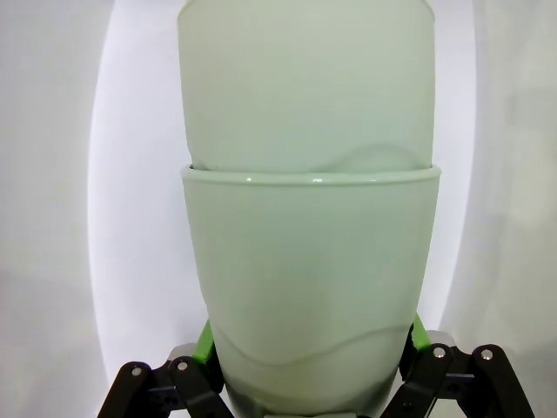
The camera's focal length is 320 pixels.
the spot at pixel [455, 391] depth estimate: 8.3 centimetres
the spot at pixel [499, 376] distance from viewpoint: 7.0 centimetres
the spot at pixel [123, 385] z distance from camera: 8.0 centimetres
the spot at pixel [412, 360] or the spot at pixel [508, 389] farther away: the spot at pixel [412, 360]
